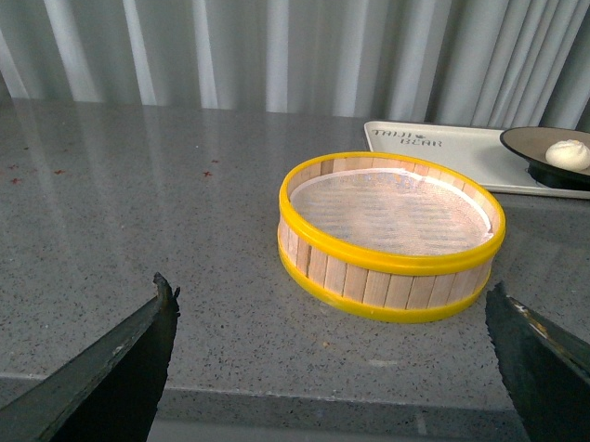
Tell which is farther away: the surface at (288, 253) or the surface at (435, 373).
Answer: The surface at (288, 253)
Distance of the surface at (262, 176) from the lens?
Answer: 0.540 m
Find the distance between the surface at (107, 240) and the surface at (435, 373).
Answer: 0.338 m
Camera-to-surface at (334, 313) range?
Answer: 0.319 m
